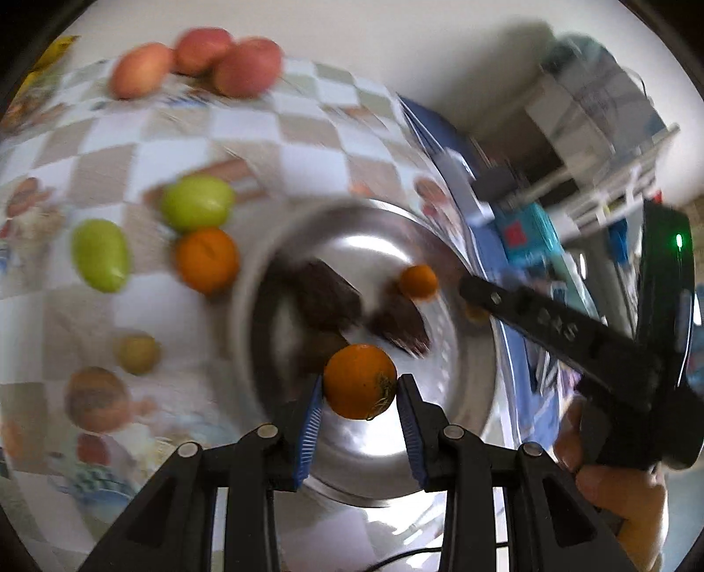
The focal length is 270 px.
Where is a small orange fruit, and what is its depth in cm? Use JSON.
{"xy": [418, 282], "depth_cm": 21.7}
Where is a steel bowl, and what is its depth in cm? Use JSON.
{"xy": [467, 379], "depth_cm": 24.8}
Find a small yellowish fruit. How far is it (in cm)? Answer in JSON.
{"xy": [137, 353], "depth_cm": 11.3}
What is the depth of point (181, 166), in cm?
16.0
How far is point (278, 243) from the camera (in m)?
0.161
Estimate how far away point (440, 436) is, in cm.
7.4
